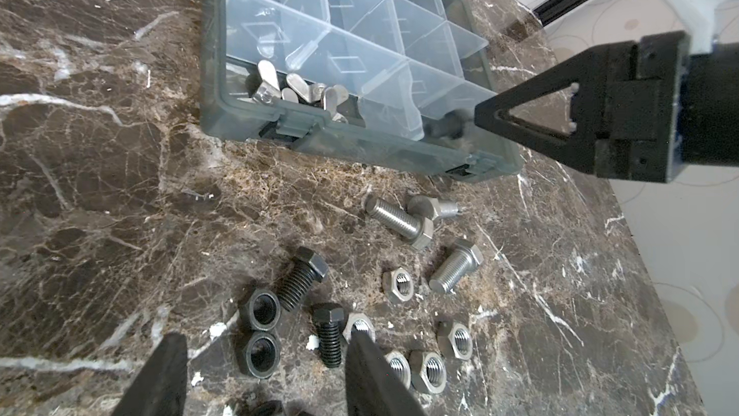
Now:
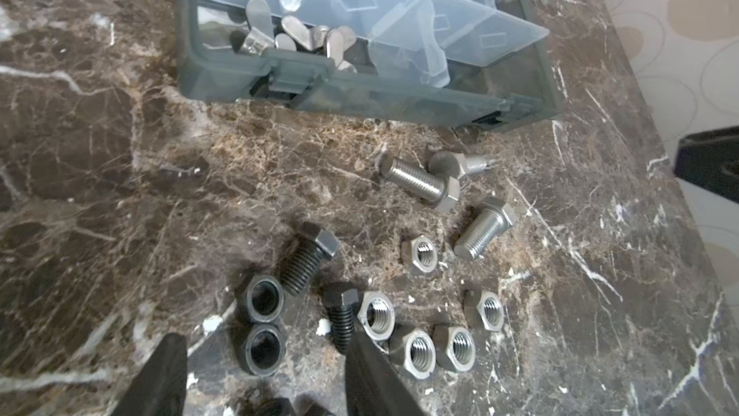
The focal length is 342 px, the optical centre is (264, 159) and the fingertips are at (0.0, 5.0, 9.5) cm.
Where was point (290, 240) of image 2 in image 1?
[287, 262]
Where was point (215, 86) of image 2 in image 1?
[233, 127]
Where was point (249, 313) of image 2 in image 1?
[250, 322]
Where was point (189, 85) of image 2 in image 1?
[209, 125]
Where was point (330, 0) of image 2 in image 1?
[328, 62]
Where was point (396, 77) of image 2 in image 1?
[380, 129]
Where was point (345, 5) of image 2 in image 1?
[339, 68]
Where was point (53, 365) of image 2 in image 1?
[84, 352]
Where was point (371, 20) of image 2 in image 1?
[361, 80]
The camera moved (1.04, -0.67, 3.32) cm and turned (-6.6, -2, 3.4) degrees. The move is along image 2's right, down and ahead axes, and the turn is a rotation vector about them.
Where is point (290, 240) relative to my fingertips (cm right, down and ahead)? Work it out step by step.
Same point in image 1: (287, 262)
Lens distortion: small, but non-square pixels can throw off triangulation
Depth by eye ~ 19.1 cm
Right of the camera ~ 1.5 cm
Down from the camera ~ 4.3 cm
From the fingertips = (right, down, depth) - fingertips = (1.5, 4.3, 19.1) - (0.0, 5.0, 9.5) = (1.5, -0.7, 9.6) cm
Is that point where the fingertips would close? no
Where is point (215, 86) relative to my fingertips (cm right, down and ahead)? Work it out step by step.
Same point in image 1: (233, 127)
Lens distortion: small
Corrected for the turn = (233, 127) rotated by (6.6, 2, -3.4) degrees = (242, 88)
Shift in x = 242 - 215 = 27 px
Pixels from centre = 242 - 264 = -22 px
Depth = (focal length * move right - pixels from centre * move ahead) / shift = (342 * 1.04 - (-22) * 3.32) / 27 = (355.68 - (-73.04)) / 27 = 428.72 / 27 = 15.9 cm
Right of the camera ~ -2.3 cm
Down from the camera ~ -3.2 cm
From the fingertips = (right, down, depth) - fingertips = (-2.3, -3.2, 15.9) - (0.0, 5.0, 9.5) = (-2.3, -8.2, 6.4) cm
Is that point where the fingertips would close? no
